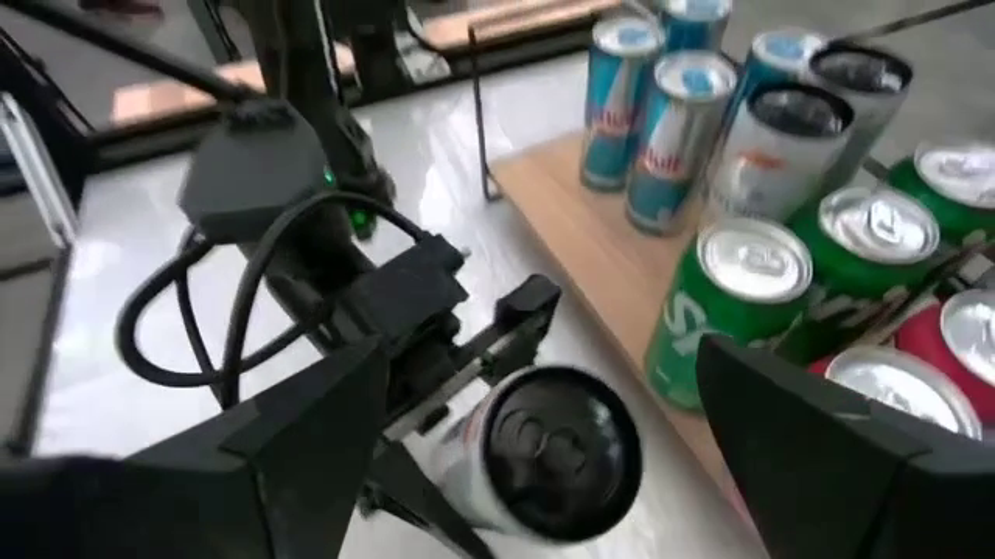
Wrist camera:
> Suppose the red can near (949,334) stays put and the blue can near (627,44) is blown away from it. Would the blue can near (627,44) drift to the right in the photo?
no
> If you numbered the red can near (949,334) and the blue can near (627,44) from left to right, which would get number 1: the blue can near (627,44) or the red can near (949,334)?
the blue can
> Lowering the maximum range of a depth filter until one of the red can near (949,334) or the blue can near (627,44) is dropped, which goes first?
the blue can
